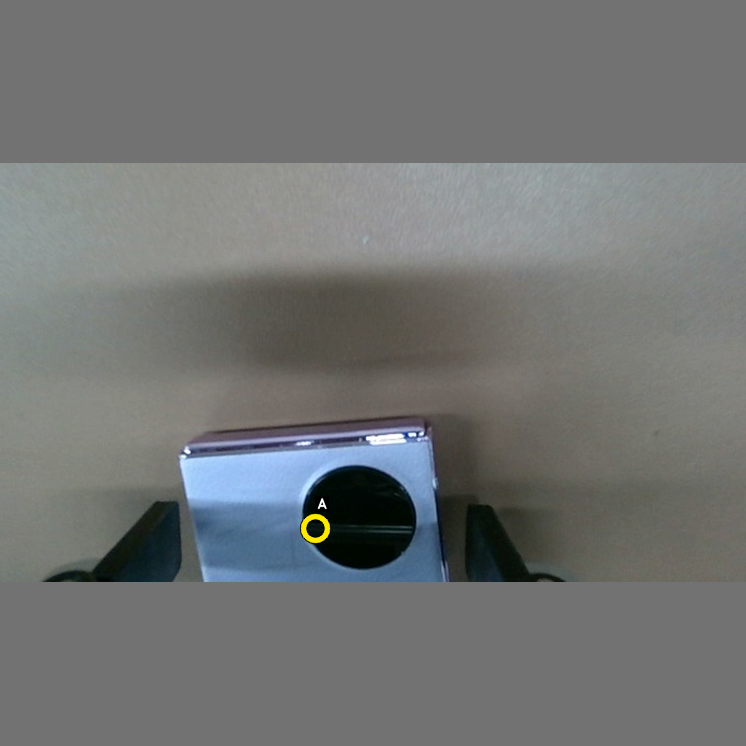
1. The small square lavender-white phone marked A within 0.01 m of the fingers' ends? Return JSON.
{"answer": false}
